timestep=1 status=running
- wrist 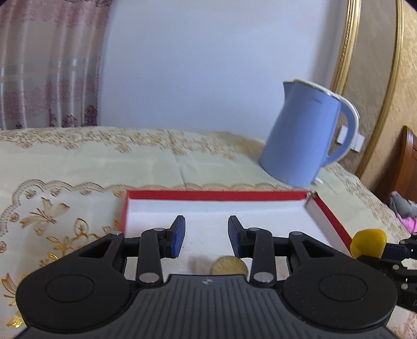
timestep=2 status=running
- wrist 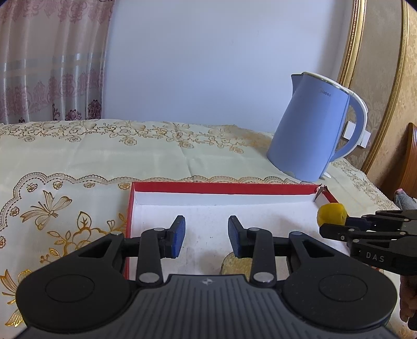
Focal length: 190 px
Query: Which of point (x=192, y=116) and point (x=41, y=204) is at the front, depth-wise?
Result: point (x=41, y=204)
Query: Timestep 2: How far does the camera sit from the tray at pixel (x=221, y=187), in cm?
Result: 26.1 centimetres
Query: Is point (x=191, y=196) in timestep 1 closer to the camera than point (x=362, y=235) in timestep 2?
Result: no
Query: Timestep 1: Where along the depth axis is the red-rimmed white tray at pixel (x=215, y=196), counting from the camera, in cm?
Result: 27.2 centimetres
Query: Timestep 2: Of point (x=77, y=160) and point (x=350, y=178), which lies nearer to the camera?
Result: point (x=77, y=160)
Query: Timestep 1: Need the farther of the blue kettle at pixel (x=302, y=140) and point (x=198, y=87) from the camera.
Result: point (x=198, y=87)
